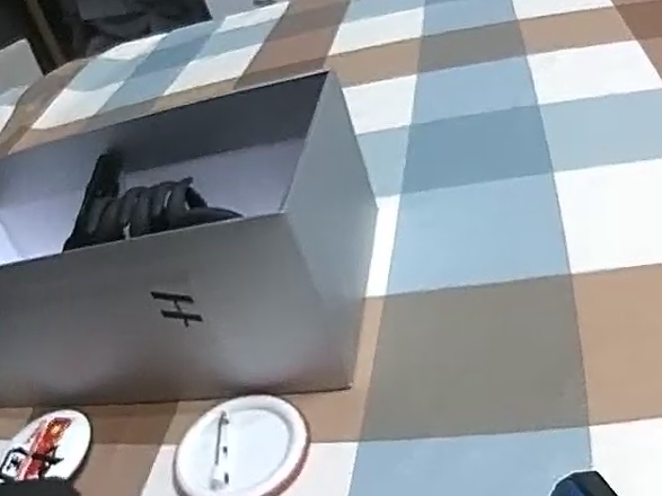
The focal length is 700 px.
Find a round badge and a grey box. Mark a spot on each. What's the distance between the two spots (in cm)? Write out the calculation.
Round badge: pixel (240, 455), depth ~ 19.4 cm
Grey box: pixel (253, 302), depth ~ 19.1 cm
Gap in the image plane ~ 4.4 cm
Depth gap = 19.4 - 19.1 = 0.3 cm
Straight-line distance = sqrt(gap in the image plane**2 + depth gap**2) = sqrt(4.4**2 + 0.3**2) = 4.4 cm
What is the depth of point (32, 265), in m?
0.200
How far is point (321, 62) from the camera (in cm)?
43.6
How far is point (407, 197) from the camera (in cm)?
27.6
